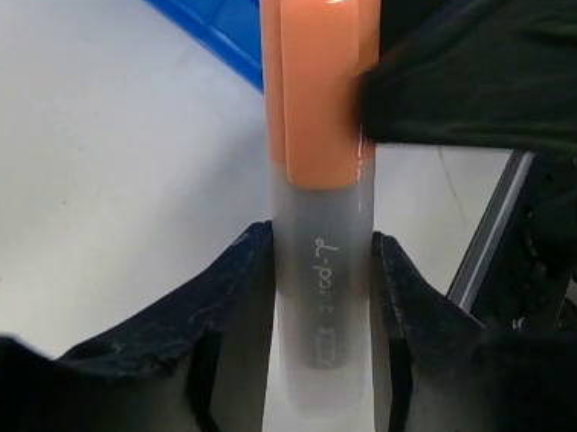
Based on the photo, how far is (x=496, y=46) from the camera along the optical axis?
10.4 centimetres

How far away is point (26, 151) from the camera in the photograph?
345 millimetres

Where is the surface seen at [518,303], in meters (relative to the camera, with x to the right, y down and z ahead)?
(0.173, 0.066, 0.442)

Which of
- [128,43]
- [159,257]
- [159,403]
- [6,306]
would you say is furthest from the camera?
[128,43]

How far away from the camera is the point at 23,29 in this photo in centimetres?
36.1

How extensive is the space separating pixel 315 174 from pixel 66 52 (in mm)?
291

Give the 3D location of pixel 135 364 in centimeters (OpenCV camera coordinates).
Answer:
(-1.7, 1.6, 6.9)

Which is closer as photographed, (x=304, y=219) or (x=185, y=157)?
(x=304, y=219)

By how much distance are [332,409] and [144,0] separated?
317mm

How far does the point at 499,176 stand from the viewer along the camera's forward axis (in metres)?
0.48

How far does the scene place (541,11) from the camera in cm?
10.2

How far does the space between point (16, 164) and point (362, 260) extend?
10.28 inches

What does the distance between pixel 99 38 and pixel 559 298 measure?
38.4 cm

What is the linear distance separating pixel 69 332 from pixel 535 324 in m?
0.32

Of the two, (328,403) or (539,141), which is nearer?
(539,141)

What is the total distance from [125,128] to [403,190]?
0.657 ft

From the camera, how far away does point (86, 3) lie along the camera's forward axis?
1.245 ft

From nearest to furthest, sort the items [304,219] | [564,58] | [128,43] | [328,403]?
1. [564,58]
2. [304,219]
3. [328,403]
4. [128,43]

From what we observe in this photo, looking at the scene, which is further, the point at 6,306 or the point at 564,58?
the point at 6,306

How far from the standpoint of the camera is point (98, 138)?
14.27 inches

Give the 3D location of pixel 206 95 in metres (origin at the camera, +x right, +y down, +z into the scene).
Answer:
(-0.053, -0.079, 0.397)

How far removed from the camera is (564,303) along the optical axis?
46.4 centimetres

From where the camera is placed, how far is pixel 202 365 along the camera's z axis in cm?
8.1
